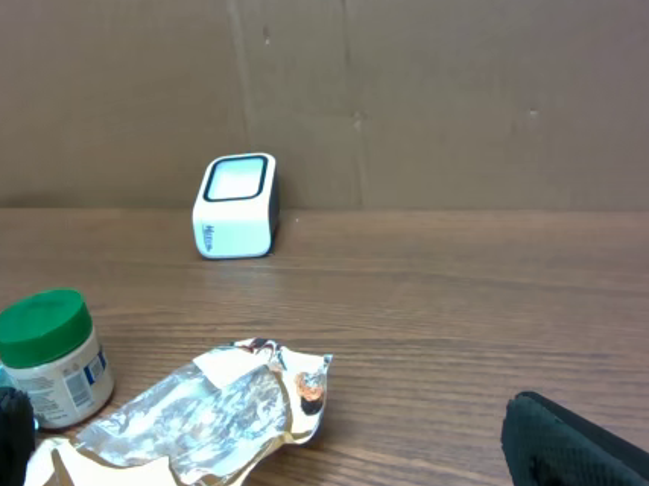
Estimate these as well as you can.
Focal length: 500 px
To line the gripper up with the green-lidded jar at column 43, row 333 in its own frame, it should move 0.153 meters to the left and 0.126 meters down.
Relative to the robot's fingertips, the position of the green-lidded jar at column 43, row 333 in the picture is higher.
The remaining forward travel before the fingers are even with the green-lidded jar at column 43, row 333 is 0.198 meters.
